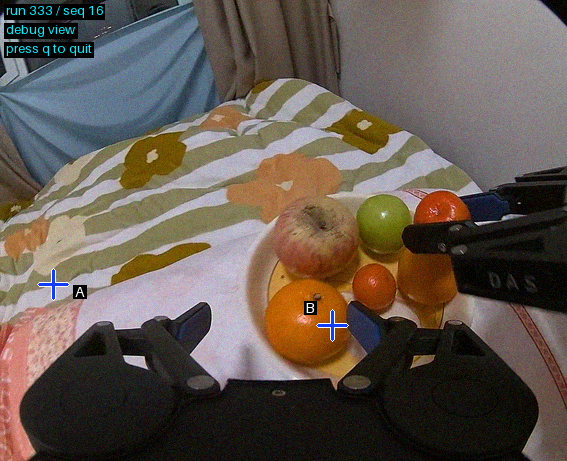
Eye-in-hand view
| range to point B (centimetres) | 16.8 |
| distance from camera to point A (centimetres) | 53.2 |
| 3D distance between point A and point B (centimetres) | 76.2 |
